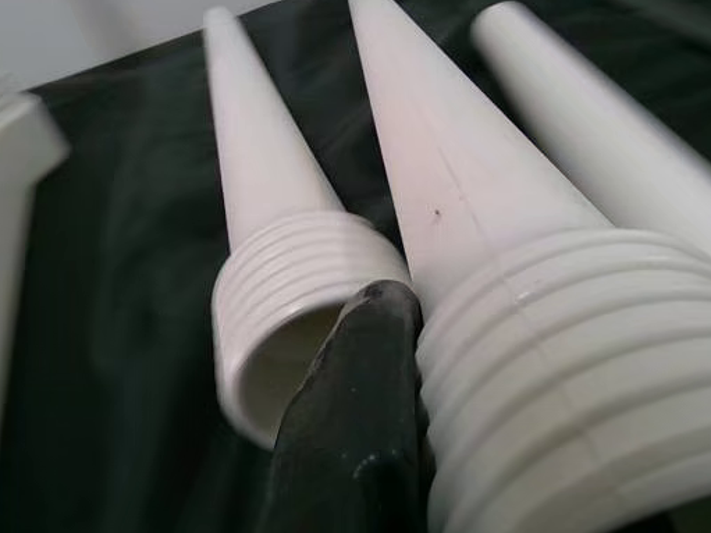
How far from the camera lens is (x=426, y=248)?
10.3 cm

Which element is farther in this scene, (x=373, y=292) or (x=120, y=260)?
(x=120, y=260)

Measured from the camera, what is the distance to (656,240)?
2.86 inches

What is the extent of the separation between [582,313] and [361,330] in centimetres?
2.7

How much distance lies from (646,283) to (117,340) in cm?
16.8

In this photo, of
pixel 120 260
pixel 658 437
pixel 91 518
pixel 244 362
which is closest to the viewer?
pixel 658 437

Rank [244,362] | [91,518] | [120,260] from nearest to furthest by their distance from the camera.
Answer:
[244,362] < [91,518] < [120,260]

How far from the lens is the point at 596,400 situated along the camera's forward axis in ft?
0.218

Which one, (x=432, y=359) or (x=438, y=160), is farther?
(x=438, y=160)

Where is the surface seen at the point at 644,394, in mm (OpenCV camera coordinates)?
(34, 15, 66)

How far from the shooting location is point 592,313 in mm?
66

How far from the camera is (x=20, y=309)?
0.735 feet

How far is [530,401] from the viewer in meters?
0.066

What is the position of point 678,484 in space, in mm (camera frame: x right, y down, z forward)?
(35, 24, 61)

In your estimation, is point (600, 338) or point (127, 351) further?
point (127, 351)

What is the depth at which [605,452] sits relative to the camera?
6.3 cm

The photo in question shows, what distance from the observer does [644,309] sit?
67 millimetres

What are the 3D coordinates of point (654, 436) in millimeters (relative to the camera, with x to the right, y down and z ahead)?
(34, 19, 64)

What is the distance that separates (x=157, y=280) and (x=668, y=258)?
0.580 ft

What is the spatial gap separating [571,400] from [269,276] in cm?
5.9

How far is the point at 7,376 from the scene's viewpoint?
0.198 m

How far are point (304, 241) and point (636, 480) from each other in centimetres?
7.0
